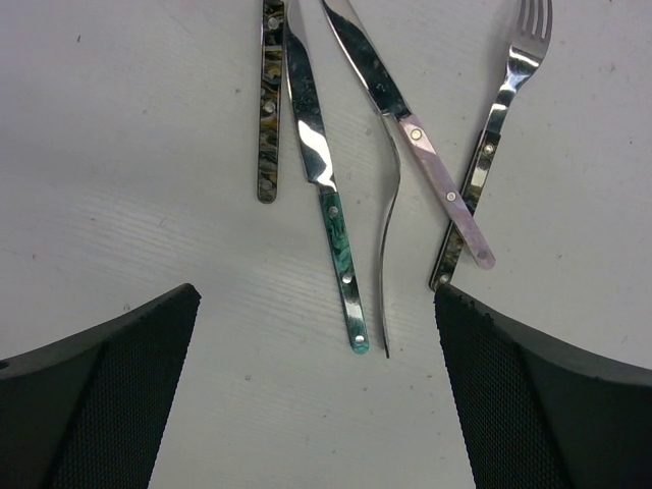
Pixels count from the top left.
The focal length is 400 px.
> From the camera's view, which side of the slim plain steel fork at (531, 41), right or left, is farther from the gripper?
right
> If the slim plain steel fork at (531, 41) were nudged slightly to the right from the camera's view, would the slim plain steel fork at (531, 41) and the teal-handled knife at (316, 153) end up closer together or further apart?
further apart
